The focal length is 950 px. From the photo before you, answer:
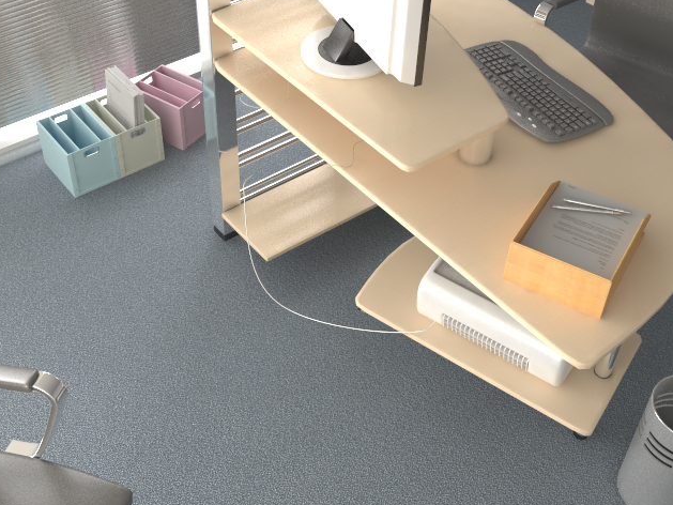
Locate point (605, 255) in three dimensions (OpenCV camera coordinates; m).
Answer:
(0.59, 0.01, 2.09)

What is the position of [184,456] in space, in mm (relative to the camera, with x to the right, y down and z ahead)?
(-419, 561, 2627)

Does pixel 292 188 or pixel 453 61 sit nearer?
pixel 453 61

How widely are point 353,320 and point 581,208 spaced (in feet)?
3.31

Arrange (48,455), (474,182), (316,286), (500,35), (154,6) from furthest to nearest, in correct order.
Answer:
1. (154,6)
2. (316,286)
3. (500,35)
4. (48,455)
5. (474,182)

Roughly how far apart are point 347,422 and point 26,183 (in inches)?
60.3

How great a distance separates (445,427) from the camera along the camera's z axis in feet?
8.94

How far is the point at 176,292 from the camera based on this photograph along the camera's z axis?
3.06 meters

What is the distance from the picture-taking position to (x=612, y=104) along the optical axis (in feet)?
8.59

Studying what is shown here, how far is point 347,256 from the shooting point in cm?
320

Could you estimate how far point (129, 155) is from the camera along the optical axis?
342cm

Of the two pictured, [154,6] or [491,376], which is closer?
[491,376]

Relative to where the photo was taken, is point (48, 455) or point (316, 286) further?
point (316, 286)

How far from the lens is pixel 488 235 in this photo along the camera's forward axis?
223 cm

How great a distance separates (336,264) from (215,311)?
443mm

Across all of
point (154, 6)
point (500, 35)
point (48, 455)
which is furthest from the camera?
point (154, 6)

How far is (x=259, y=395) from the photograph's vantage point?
278cm

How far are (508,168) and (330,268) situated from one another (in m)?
0.92

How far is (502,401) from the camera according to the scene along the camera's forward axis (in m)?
2.80

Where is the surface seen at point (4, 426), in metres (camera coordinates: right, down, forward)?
(-0.94, 0.49, 2.68)

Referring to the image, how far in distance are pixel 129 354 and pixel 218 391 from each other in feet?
1.01

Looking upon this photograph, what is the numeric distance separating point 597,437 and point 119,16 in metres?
2.26

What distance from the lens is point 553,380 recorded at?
2450 mm
